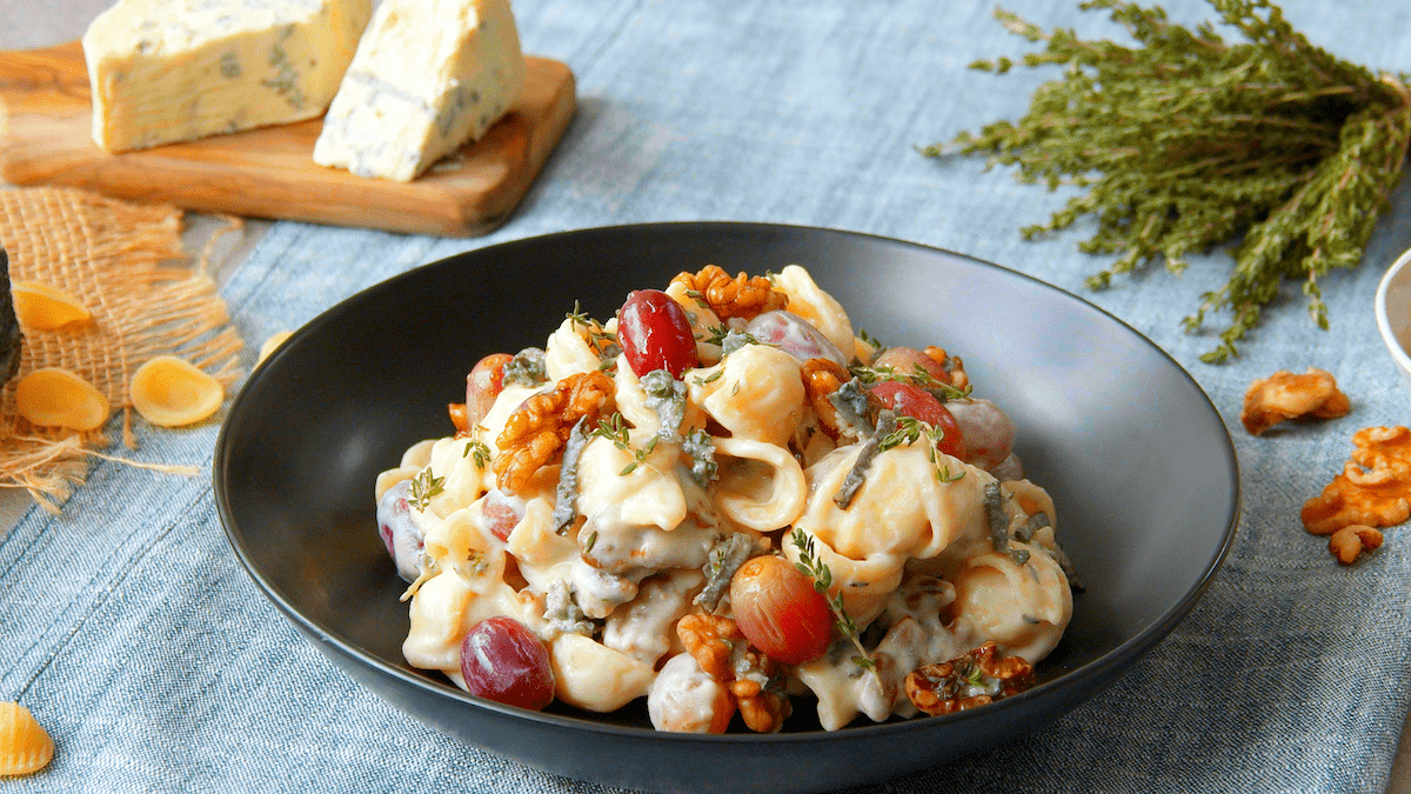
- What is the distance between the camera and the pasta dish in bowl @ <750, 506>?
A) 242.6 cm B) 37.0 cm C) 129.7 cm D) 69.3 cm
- B) 37.0 cm
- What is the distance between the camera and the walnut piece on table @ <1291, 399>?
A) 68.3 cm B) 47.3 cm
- B) 47.3 cm
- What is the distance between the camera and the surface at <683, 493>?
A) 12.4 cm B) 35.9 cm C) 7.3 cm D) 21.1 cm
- B) 35.9 cm
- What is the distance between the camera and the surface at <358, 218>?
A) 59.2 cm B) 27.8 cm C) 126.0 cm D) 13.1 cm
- A) 59.2 cm
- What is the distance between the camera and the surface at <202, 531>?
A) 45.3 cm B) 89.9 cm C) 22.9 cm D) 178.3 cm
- A) 45.3 cm
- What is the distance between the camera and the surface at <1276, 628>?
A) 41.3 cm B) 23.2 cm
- A) 41.3 cm
